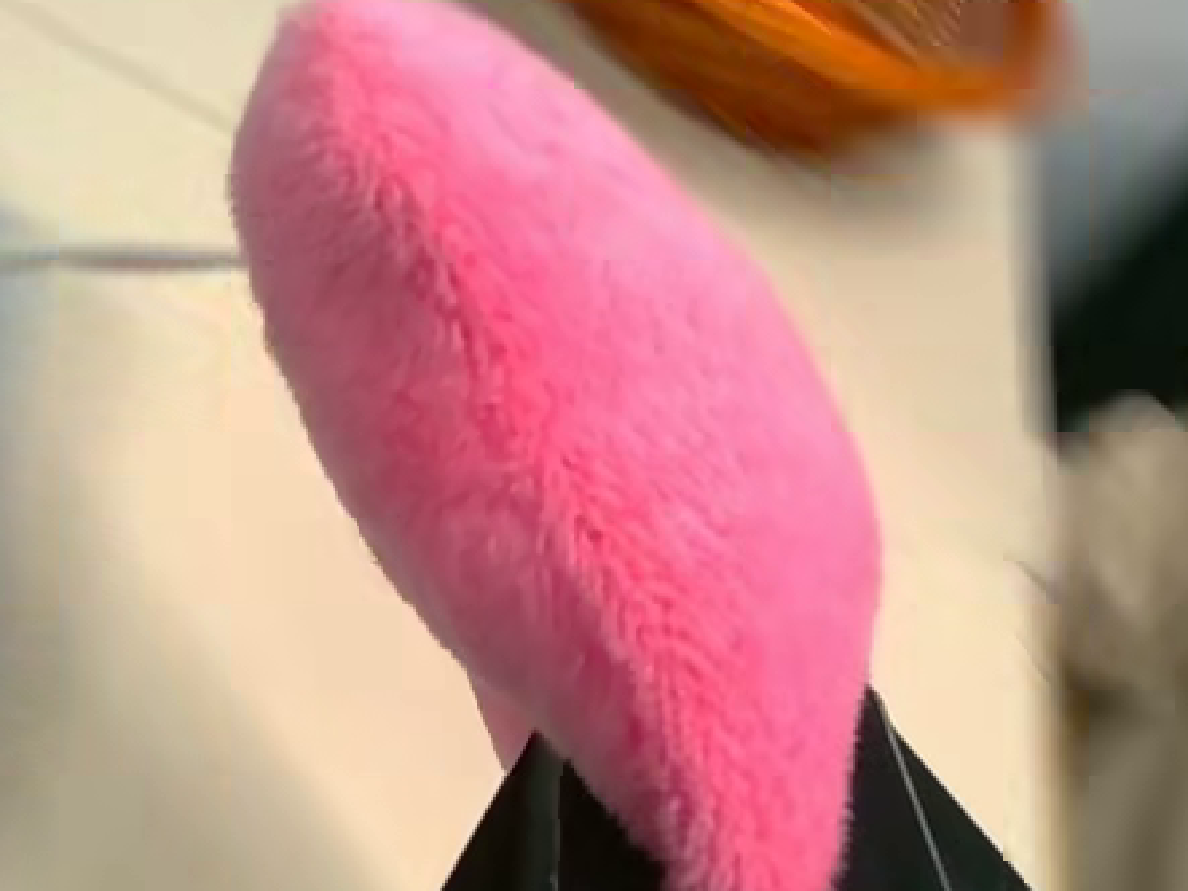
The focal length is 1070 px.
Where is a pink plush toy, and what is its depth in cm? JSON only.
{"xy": [583, 441], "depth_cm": 6.0}
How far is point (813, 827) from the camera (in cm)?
6.1
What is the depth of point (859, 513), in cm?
6.7
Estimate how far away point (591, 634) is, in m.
0.059
